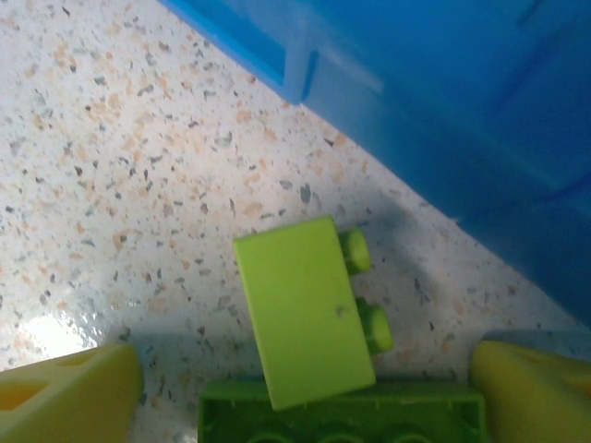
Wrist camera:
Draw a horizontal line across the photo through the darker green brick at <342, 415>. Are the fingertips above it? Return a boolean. true
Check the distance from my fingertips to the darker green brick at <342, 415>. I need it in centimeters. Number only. 1.6
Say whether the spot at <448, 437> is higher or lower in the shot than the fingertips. lower
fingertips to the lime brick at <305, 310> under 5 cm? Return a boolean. true
